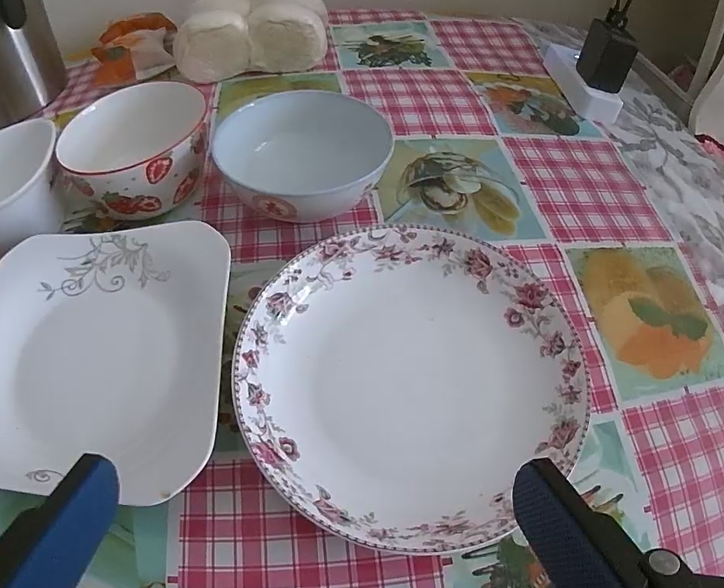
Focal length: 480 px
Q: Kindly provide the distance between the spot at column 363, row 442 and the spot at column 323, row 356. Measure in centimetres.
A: 5.2
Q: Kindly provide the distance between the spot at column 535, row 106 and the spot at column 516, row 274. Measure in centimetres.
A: 25.0
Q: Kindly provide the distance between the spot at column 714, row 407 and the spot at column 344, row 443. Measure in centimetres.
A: 24.7
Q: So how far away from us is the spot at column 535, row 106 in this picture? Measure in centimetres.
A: 42.4
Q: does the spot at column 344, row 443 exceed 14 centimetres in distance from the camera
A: Yes
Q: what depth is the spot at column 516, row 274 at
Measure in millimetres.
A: 265
